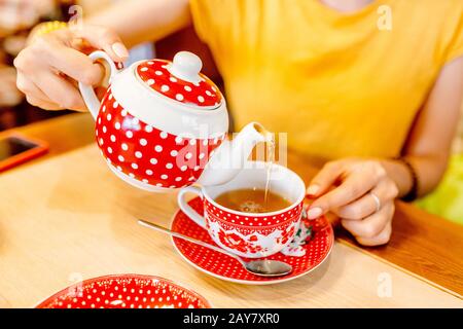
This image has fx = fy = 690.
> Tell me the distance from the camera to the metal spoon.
66.7 cm.
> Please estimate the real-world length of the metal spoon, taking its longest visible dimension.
15.3 cm.
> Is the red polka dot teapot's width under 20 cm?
Yes.
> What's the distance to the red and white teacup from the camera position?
64.2 cm.
